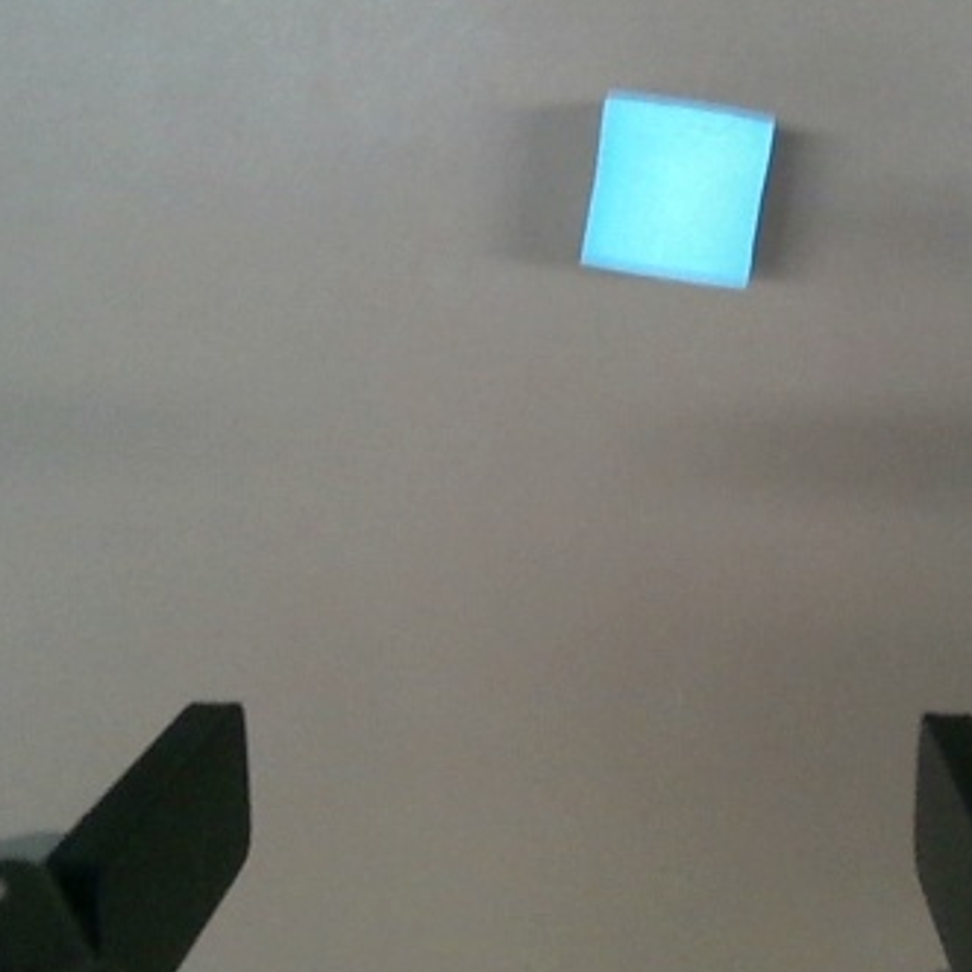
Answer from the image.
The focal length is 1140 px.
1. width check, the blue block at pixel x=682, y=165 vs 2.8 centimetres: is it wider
Yep.
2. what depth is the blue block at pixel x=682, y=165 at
39.4 centimetres.
